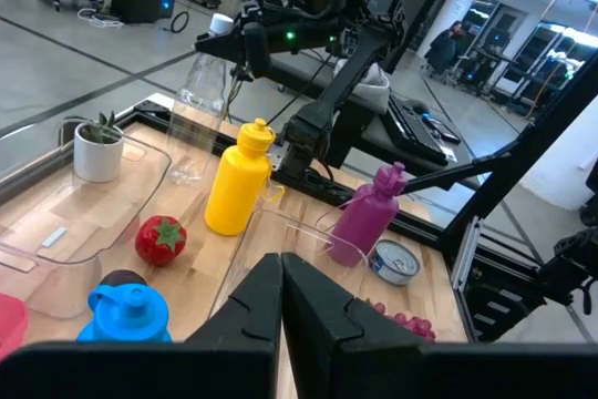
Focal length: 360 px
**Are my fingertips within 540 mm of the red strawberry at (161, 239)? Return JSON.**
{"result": true}

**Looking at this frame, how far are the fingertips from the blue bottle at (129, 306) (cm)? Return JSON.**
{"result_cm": 14.5}

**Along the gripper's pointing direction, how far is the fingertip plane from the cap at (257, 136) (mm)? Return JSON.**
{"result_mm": 407}

